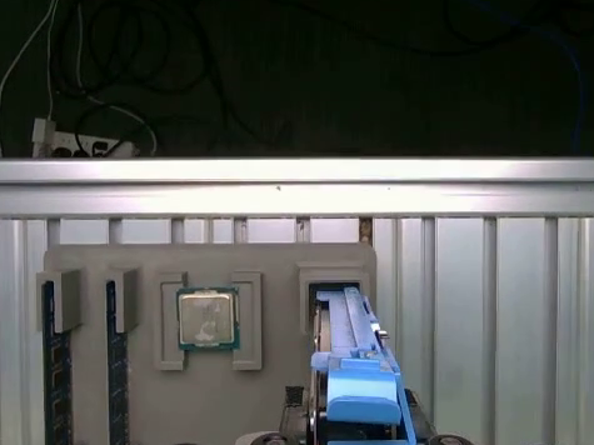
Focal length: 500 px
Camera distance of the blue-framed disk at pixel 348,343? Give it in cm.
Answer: 17.3 centimetres
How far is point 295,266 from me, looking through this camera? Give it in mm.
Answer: 307 millimetres
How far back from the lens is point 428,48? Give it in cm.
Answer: 114.0 centimetres
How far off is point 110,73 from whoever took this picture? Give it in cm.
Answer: 116.3 centimetres
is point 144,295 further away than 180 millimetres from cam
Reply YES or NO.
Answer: YES
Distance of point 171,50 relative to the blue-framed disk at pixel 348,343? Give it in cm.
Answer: 112.1 centimetres
